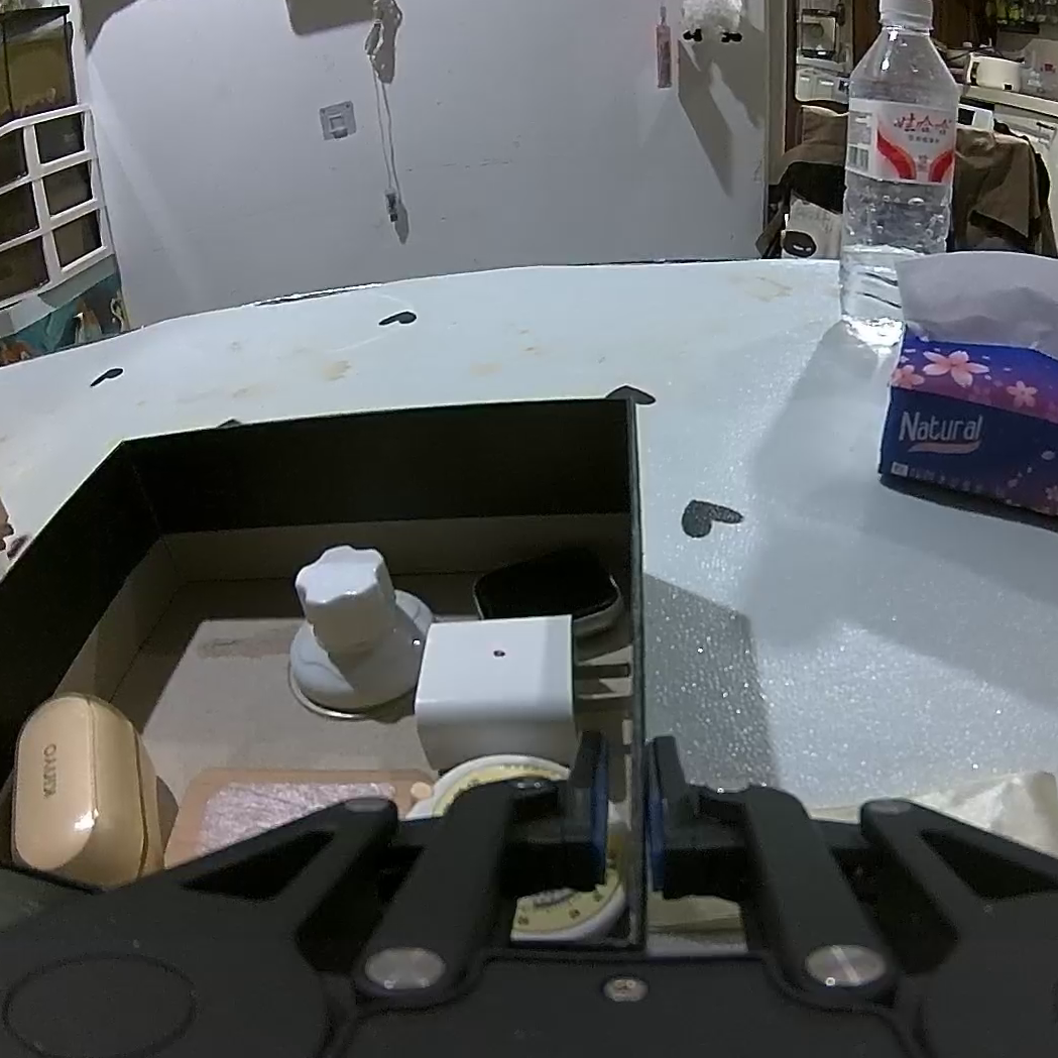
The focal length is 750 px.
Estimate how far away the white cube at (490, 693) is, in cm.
19.7
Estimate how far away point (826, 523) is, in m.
0.290
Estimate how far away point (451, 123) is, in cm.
96.5
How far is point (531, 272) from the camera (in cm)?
56.7
